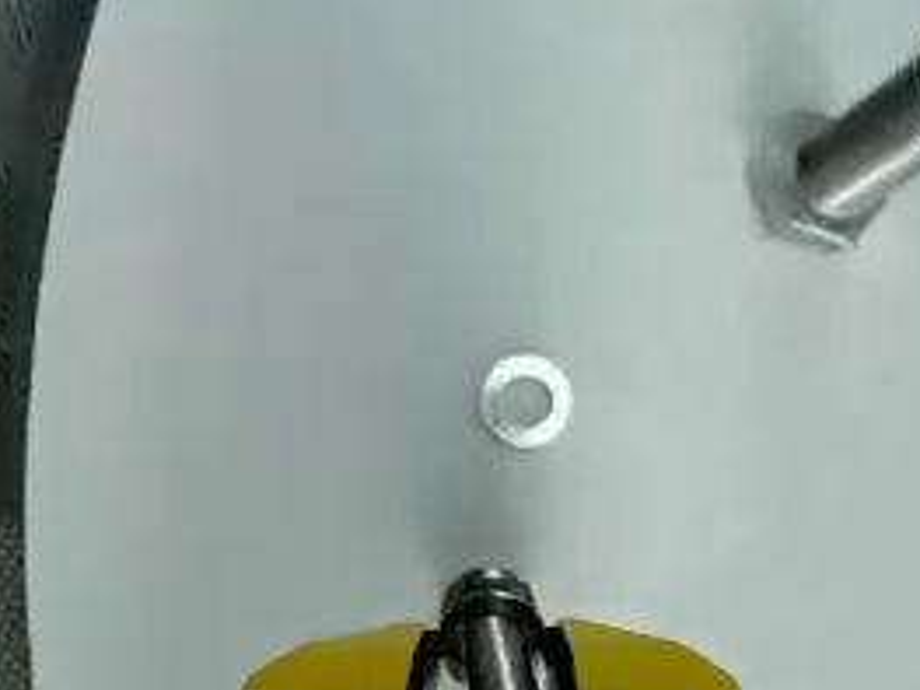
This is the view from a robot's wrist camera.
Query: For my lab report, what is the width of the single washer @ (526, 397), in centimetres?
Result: 2.0 centimetres
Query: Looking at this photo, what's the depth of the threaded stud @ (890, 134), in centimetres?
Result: 11.8 centimetres
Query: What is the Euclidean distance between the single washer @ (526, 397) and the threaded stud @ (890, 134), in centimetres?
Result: 9.3 centimetres
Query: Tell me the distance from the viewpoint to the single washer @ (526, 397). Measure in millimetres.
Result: 159 millimetres
